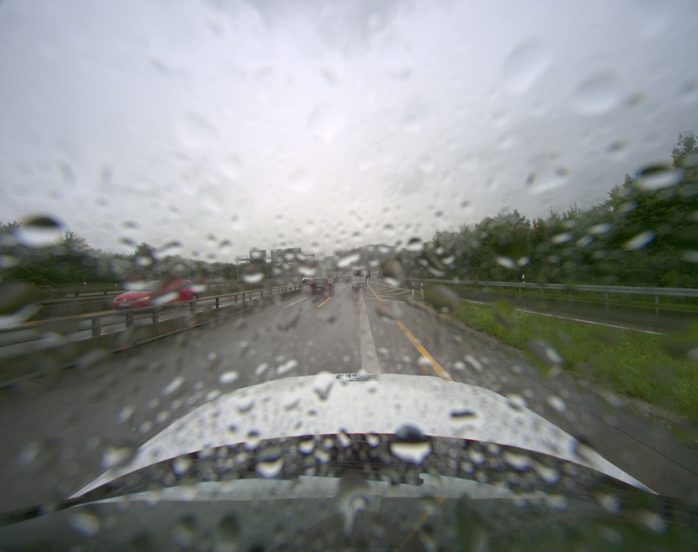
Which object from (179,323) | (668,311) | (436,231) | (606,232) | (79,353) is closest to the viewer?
(79,353)

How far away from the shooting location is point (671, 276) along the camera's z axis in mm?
13311

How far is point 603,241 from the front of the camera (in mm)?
16487

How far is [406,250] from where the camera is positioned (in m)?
66.5

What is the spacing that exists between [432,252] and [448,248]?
868 cm

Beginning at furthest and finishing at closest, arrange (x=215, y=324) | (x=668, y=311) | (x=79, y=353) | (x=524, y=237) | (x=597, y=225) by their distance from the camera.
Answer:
(x=524, y=237) > (x=597, y=225) > (x=668, y=311) > (x=215, y=324) > (x=79, y=353)

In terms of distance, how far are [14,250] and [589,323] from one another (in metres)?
50.6

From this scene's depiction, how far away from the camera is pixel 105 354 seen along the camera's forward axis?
5.31 metres

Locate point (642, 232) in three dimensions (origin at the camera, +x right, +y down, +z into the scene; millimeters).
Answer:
(17779, -2532, 16077)

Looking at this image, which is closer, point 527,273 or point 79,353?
point 79,353

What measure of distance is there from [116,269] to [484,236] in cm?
5410

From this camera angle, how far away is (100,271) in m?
37.7

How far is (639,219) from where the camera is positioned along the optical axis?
57.8 feet

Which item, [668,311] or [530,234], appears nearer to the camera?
[668,311]

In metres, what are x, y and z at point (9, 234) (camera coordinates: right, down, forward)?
(-38.40, -4.44, 29.15)

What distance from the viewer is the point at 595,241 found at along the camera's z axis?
17886 mm

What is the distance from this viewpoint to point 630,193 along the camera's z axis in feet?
54.5

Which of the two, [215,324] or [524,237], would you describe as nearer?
[215,324]

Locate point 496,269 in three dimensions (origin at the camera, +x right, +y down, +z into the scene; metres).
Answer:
(14.85, -0.50, 27.13)

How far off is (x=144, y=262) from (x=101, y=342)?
5364 centimetres

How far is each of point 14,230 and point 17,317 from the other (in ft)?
108

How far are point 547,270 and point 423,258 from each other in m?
31.4

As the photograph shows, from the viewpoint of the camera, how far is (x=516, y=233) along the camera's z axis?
80.6ft
